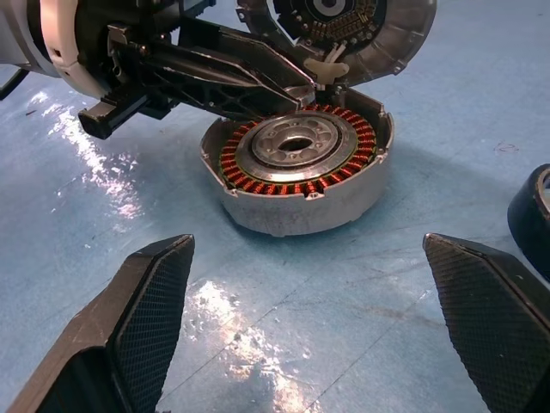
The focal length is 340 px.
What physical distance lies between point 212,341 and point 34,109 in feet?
1.07

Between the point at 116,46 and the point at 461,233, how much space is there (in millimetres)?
176

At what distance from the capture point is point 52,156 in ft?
0.86

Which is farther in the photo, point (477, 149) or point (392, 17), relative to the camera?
point (477, 149)

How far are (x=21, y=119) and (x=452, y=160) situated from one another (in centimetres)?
37.6

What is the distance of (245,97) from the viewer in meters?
0.15

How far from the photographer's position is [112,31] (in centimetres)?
14.5

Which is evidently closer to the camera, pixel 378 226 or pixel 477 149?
pixel 378 226

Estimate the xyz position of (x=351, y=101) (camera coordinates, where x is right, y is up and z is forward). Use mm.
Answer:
(44, 58, 186)

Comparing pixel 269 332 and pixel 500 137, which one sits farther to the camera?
pixel 500 137

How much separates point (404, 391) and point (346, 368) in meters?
0.02

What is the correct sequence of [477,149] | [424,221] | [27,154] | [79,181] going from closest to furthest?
[424,221]
[477,149]
[79,181]
[27,154]

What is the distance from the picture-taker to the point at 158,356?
0.07 meters

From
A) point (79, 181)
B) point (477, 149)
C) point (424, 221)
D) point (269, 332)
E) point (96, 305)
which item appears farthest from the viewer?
point (79, 181)

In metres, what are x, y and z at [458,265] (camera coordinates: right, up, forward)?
(0.046, -0.015, 0.084)

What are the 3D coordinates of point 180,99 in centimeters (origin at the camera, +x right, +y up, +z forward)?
(-4.5, 5.2, 16.3)

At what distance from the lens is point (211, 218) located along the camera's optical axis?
18.5 centimetres

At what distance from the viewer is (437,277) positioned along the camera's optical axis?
94 millimetres

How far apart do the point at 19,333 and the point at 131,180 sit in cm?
10.5

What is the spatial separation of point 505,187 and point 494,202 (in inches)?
0.50

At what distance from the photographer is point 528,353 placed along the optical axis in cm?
6.1

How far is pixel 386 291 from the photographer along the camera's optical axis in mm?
138

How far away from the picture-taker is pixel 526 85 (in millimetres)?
219
